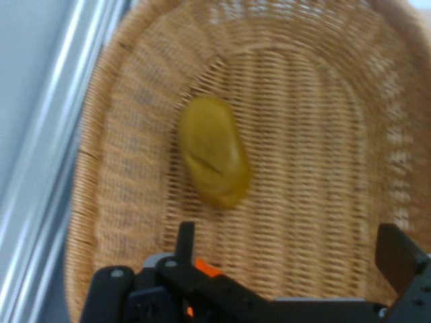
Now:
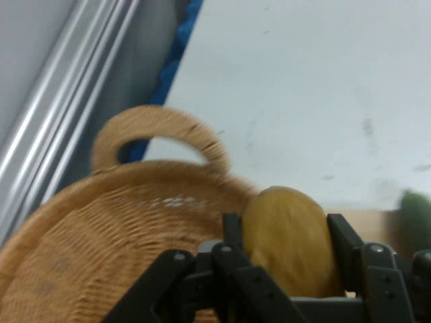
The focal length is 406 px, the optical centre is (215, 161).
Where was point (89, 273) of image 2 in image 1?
[181, 86]
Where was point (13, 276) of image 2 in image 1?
[117, 76]
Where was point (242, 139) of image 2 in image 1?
out of view
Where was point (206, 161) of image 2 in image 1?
out of view
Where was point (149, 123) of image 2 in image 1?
out of view
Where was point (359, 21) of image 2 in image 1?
out of view
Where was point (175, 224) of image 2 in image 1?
[263, 35]
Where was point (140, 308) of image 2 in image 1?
on the gripper
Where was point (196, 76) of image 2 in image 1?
out of view
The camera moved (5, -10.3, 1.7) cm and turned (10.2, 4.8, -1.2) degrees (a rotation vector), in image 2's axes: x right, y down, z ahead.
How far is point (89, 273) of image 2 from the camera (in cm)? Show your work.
In image 1: (181, 86)
Lens distortion: small
With the camera's turn undone = (181, 86) rotated by (-10.2, -4.8, 1.2) degrees = (148, 158)
Shift in y = 158 - 273 = -115 px
Pixels from centre = 158 - 161 = -3 px
Depth = (focal length * move down - pixels from centre * move ahead) / shift = (406 * (-10.3) - (-3) * 1.7) / (-115) = (-4181.8 - (-5.1)) / (-115) = -4176.7 / (-115) = 36.3 cm
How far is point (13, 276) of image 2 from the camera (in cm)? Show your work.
In image 1: (117, 76)
Lens distortion: small
With the camera's turn undone = (117, 76) rotated by (-10.2, -4.8, 1.2) degrees = (84, 146)
Shift in y = 146 - 276 = -130 px
Pixels from centre = 146 - 161 = -15 px
Depth = (focal length * move down - pixels from centre * move ahead) / shift = (406 * (-10.3) - (-15) * 1.7) / (-130) = (-4181.8 - (-25.5)) / (-130) = -4156.3 / (-130) = 32.0 cm
